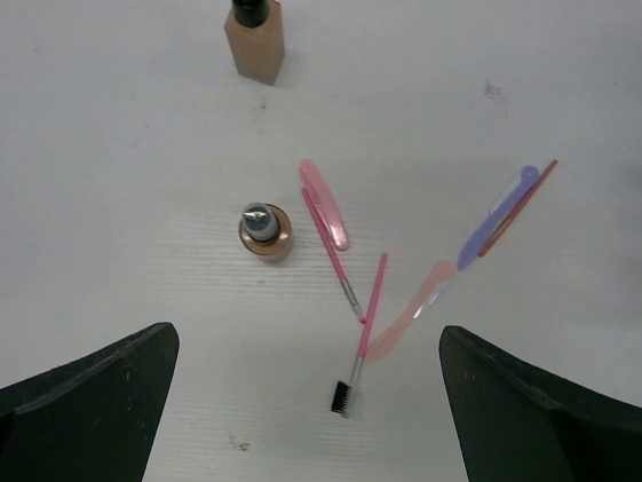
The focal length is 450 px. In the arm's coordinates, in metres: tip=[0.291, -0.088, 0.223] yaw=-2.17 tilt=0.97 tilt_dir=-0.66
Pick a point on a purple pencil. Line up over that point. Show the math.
Purple pencil: pixel (493, 220)
Where the gripper would land: (296, 326)
Offset right in the picture ~ 0.160 m
Offset up in the picture ~ 0.087 m
Picture right, in the arm's axes = (cos(yaw), sin(yaw)) = (cos(-2.17), sin(-2.17)) = (-0.564, -0.826)
Picture up, in the arm's axes = (-sin(yaw), cos(yaw)) = (0.826, -0.564)
Move = offset right * picture right + offset up * picture up = 0.160 * (-0.564, -0.826) + 0.087 * (0.826, -0.564) = (-0.018, -0.181) m
New position = tip + move = (0.291, -0.088) + (-0.018, -0.181) = (0.273, -0.269) m
Length of the move = sqrt((-0.018)**2 + (-0.181)**2) = 0.182 m
Lined up before moving (within 0.02 m)? 0.182 >= 0.02, so no
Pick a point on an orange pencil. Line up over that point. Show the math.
Orange pencil: pixel (523, 204)
Where the gripper would land: (296, 326)
Offset right in the picture ~ 0.185 m
Offset up in the picture ~ 0.101 m
Picture right, in the arm's axes = (cos(yaw), sin(yaw)) = (cos(-2.17), sin(-2.17)) = (-0.564, -0.826)
Picture up, in the arm's axes = (-sin(yaw), cos(yaw)) = (0.826, -0.564)
Move = offset right * picture right + offset up * picture up = 0.185 * (-0.564, -0.826) + 0.101 * (0.826, -0.564) = (-0.021, -0.210) m
New position = tip + move = (0.291, -0.088) + (-0.021, -0.210) = (0.270, -0.298) m
Length of the move = sqrt((-0.021)**2 + (-0.210)**2) = 0.211 m
Lined up before moving (within 0.02 m)? 0.211 >= 0.02, so no
